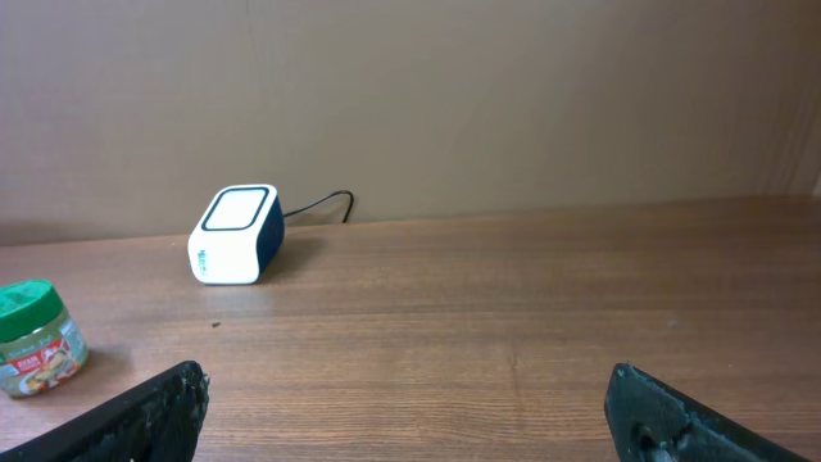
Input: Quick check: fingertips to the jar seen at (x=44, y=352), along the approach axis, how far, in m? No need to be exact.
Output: 0.21
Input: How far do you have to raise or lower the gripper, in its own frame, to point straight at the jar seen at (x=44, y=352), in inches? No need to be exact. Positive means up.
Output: -7
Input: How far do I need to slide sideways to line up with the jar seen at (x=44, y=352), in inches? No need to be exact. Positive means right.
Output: -12
